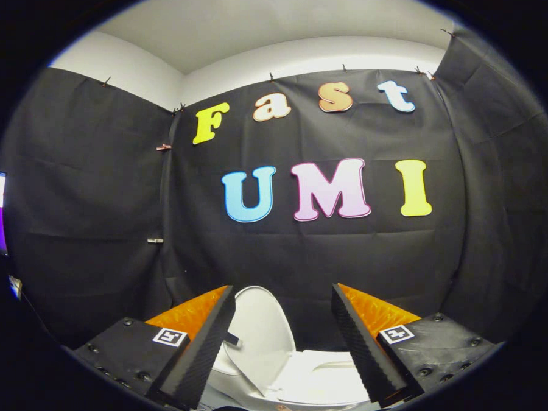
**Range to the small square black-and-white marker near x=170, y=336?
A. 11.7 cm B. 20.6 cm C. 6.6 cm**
C. 6.6 cm

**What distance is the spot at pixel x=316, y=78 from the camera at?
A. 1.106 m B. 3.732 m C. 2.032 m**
A. 1.106 m

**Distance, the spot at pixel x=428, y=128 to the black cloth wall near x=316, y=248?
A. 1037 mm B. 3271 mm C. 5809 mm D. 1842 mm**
A. 1037 mm

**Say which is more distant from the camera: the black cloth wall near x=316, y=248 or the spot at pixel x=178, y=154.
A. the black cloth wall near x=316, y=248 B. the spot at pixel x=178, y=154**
B. the spot at pixel x=178, y=154

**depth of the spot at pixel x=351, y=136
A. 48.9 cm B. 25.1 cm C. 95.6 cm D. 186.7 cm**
C. 95.6 cm

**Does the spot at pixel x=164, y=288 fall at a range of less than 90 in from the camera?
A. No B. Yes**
B. Yes

